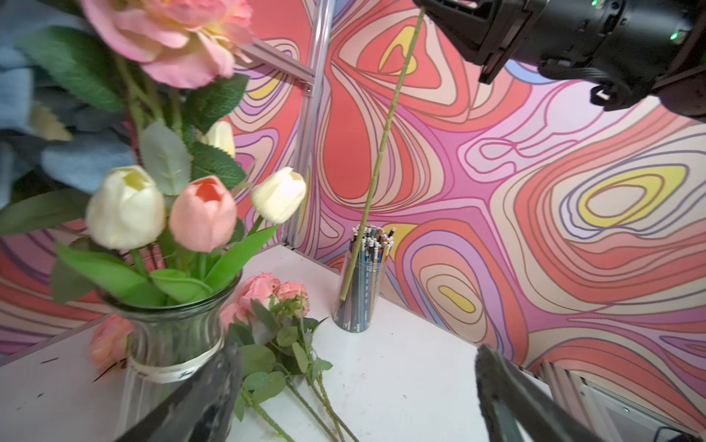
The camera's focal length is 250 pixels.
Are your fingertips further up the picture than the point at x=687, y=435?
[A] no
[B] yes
[B]
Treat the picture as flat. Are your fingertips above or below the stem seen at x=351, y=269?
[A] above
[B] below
[B]
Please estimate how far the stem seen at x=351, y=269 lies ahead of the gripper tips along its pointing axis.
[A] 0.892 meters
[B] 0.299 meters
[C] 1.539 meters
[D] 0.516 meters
[B]
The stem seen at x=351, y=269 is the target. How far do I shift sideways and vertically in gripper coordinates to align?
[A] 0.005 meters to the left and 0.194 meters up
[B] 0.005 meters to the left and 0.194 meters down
[B]
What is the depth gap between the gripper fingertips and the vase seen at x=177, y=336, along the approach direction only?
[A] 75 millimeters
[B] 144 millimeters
[A]
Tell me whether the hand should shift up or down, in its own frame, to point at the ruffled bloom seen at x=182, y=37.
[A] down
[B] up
[B]
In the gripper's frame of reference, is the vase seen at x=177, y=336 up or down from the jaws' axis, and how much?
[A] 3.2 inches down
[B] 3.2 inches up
[A]
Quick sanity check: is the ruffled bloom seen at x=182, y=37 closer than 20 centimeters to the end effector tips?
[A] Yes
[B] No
[A]
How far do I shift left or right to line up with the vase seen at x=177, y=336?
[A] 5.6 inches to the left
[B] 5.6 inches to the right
[A]
